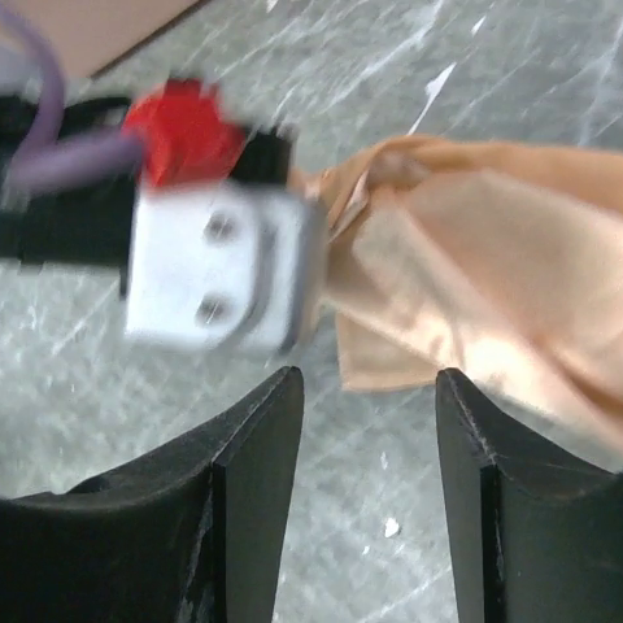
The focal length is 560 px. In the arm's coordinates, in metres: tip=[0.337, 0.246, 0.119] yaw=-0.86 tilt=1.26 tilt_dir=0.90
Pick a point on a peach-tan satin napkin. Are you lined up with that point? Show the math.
Peach-tan satin napkin: pixel (535, 269)
Spot straight below the gripper: (510, 427)
Error right in the picture ≈ 0.024 m
Error up in the picture ≈ 0.057 m
Picture right, in the arm's axes = (cos(yaw), sin(yaw)) = (cos(-0.86), sin(-0.86)) = (0.652, -0.758)
Picture up, in the arm's axes = (-sin(yaw), cos(yaw)) = (0.758, 0.652)
Move = error right × picture right + error up × picture up = 0.024 × (0.652, -0.758) + 0.057 × (0.758, 0.652) = (0.059, 0.019) m
New position = tip + move = (0.337, 0.246) + (0.059, 0.019) = (0.396, 0.265) m
Distance to move = √(0.059² + 0.019²) = 0.062 m
Lined up (within 0.02 m)? 0.062 ≥ 0.02, so no
